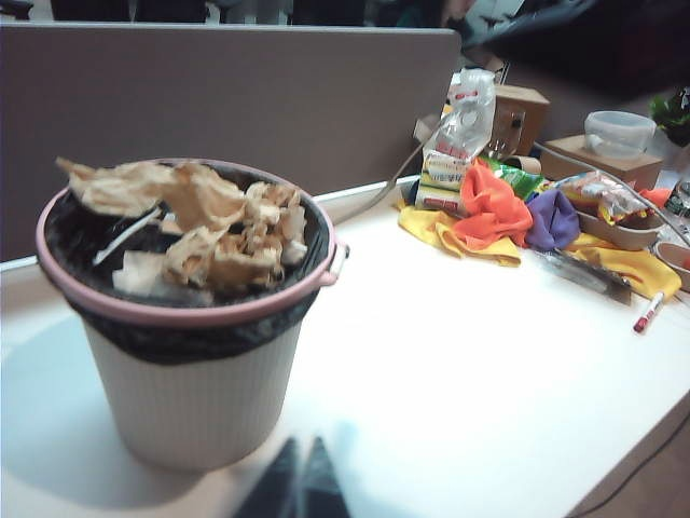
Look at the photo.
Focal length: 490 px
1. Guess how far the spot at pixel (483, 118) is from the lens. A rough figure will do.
103 centimetres
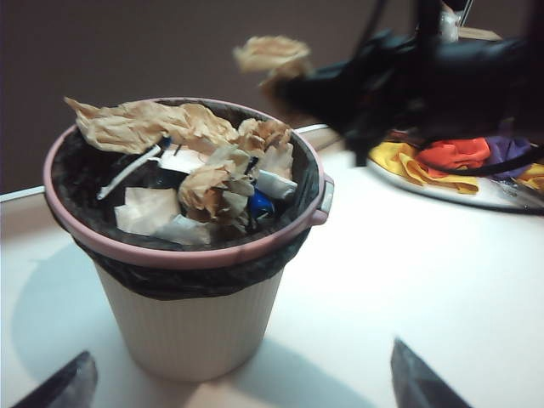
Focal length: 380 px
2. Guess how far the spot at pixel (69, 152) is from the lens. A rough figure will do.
35 centimetres
